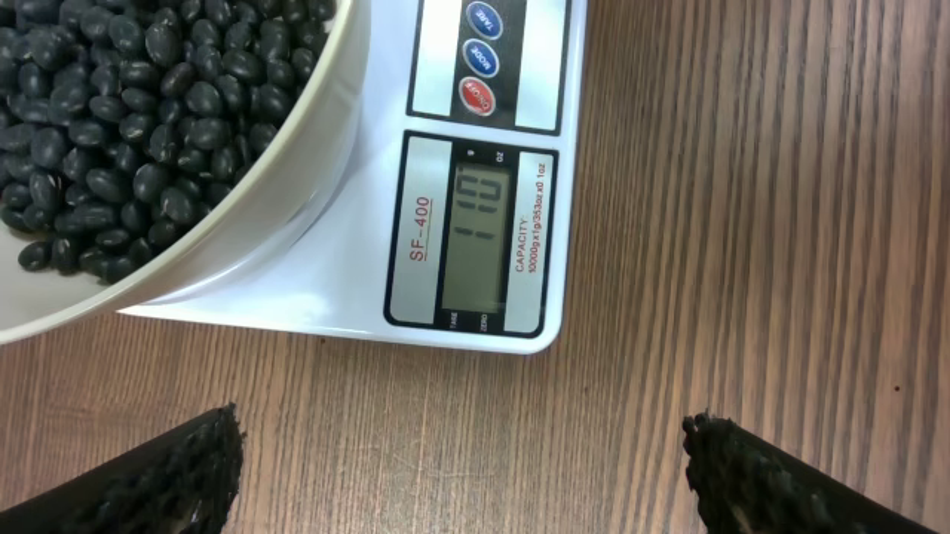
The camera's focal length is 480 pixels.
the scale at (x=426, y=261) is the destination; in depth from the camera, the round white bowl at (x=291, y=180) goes farther
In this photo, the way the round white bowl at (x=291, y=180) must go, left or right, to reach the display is right.
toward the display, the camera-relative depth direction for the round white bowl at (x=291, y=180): farther
